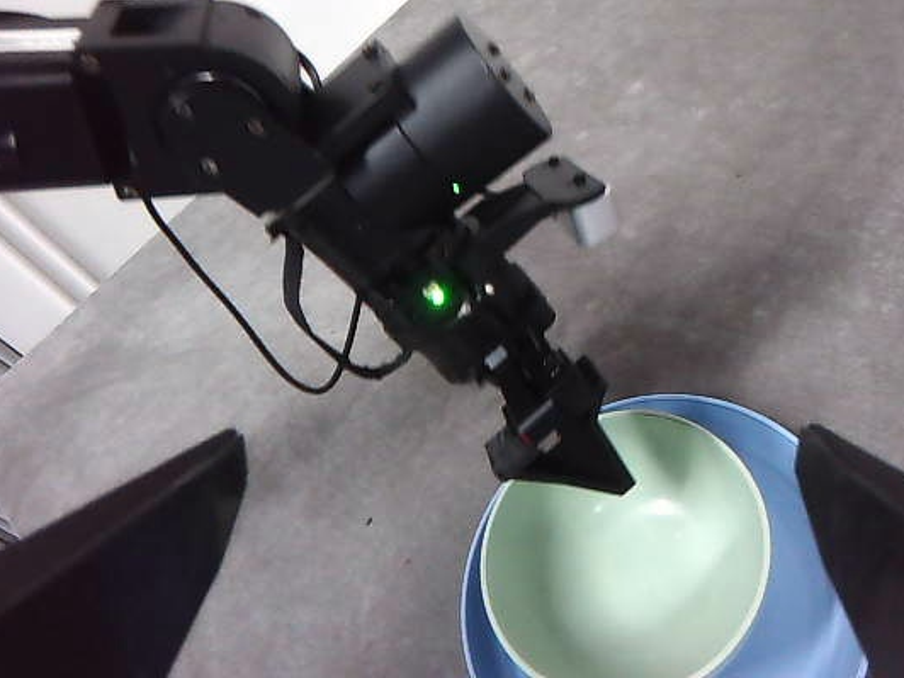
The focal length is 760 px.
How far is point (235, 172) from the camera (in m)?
0.248
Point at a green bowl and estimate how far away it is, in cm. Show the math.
Pixel: (641, 583)
Edges: (483, 544), (768, 544)
Size in the image = 768 - 483 = 285 px
Physical size: about 13.4 cm
Depth = focal length * physical size / size in the image = 760 * 13.4 / 285 = 35.7 cm
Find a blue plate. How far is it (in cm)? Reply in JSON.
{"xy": [801, 636], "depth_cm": 35.2}
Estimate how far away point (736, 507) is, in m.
0.360
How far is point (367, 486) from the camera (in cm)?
49.3
